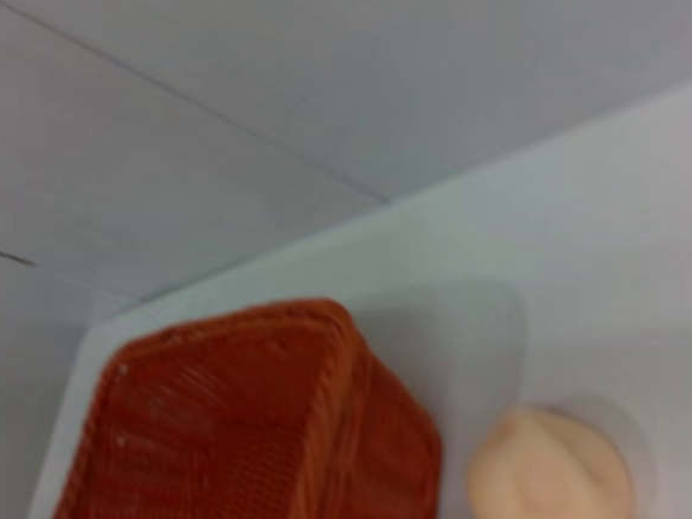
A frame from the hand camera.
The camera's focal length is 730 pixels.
Let me know the depth of the basket at x=250, y=452. (Unit: cm) Round it. Leave out the unit. 48
What distance is the pastry at x=549, y=479 from the camera at, in cm? Round it. Leave out the unit. 26
What is the depth value of pixel x=350, y=517, in cm? Round it. Leave out the unit. 29
Pixel x=232, y=82 and pixel x=657, y=358: which is further from the camera? pixel x=232, y=82
Estimate how far from the lens pixel x=586, y=495 is. (Unit: cm) Round it. Leave out the unit. 25
what is distance of pixel x=23, y=81 to the camera
(Unit: cm) Round it. Leave out the unit. 41
Judging from the image, how far is the pastry at x=549, y=479 from pixel x=232, y=82, in cm? Round it. Leave out the unit. 25
How far is pixel x=54, y=61 from where the picture was taken, in cm? Round it. Leave out the unit. 39
